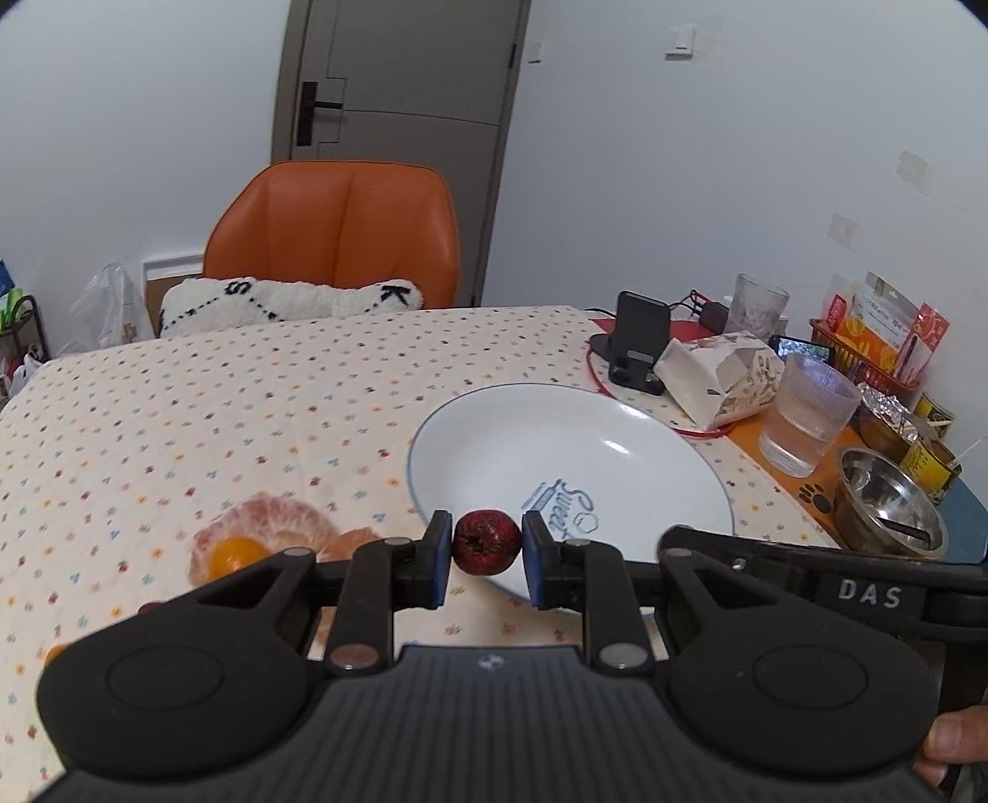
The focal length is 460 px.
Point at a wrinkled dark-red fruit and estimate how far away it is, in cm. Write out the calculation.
Pixel: (485, 536)
Endpoints: (486, 509), (486, 575)
Apparent span = 575 - 509 = 66 px
True span ≈ 2.1 cm
Distance from the camera = focal length × true span / apparent span = 460 × 2.1 / 66 = 14.6 cm
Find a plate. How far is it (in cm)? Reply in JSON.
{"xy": [605, 472], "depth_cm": 32.1}
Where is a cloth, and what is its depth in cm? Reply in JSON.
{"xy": [197, 305], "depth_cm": 62.7}
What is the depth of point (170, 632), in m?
0.054
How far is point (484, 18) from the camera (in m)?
1.233
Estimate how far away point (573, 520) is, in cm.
28.1
